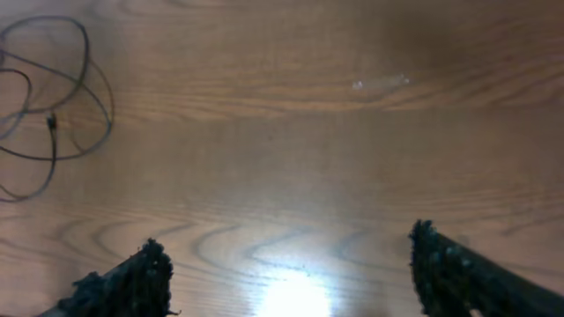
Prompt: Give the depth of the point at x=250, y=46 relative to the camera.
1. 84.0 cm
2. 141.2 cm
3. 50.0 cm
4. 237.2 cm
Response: 3

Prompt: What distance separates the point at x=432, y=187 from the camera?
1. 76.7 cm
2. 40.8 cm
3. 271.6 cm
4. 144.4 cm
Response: 2

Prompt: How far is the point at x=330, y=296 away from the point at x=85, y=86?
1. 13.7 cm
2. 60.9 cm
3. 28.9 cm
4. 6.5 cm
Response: 2

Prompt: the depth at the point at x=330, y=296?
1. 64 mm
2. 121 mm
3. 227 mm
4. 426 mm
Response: 4

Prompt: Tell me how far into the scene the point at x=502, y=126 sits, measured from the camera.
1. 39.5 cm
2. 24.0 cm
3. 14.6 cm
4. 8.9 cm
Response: 1

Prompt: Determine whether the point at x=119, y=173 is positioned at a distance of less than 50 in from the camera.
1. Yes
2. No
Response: 1

